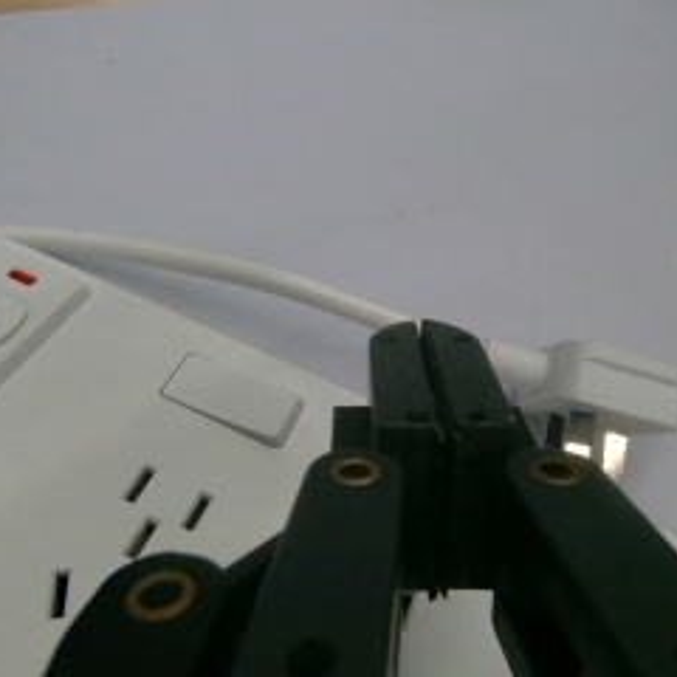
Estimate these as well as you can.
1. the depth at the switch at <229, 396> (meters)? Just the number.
0.136
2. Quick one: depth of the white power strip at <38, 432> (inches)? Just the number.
4.8
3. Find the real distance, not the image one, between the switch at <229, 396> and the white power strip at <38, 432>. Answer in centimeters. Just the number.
3.9
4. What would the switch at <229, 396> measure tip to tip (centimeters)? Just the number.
3.0
